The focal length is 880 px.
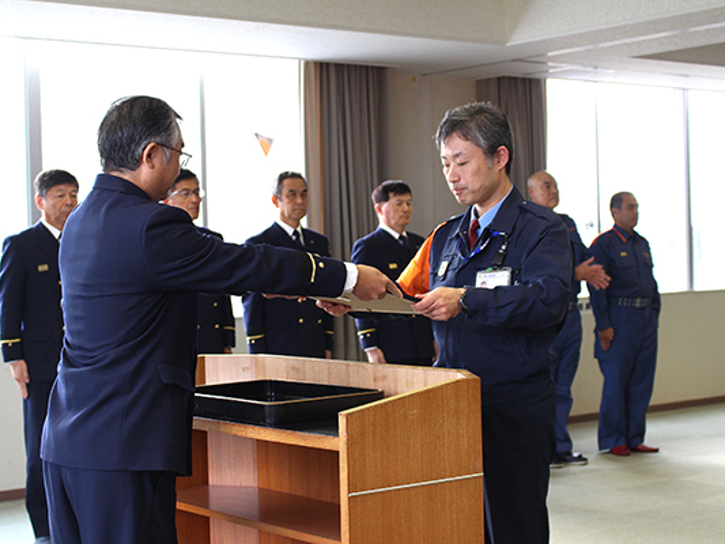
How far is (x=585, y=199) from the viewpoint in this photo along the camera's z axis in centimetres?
808

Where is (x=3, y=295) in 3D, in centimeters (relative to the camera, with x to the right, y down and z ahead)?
(-185, 12, 455)

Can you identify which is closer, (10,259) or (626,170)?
(10,259)

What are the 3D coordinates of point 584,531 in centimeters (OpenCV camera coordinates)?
(114, 133, 449)

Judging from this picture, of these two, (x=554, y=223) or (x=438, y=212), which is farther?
(x=438, y=212)

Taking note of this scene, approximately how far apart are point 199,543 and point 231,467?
32 centimetres

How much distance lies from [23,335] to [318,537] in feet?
8.82

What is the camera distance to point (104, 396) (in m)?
2.15

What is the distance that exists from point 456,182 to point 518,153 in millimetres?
4886

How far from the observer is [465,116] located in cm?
271

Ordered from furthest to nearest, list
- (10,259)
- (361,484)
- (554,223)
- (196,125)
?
(196,125) > (10,259) > (554,223) > (361,484)

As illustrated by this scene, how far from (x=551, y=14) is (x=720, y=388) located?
4538 millimetres

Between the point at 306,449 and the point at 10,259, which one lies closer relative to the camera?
the point at 306,449

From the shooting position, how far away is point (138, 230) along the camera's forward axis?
2126 millimetres

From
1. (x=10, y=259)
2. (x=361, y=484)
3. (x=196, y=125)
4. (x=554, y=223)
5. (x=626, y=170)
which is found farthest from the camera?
(x=626, y=170)

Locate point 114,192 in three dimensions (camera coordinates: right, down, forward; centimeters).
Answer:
(-63, -20, 223)

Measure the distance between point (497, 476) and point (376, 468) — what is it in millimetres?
549

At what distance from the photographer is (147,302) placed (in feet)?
7.13

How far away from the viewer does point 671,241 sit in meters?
8.68

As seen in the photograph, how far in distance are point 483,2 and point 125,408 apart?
468 cm

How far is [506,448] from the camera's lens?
8.58 ft

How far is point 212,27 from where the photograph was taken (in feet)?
17.5

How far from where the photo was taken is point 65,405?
7.28 feet
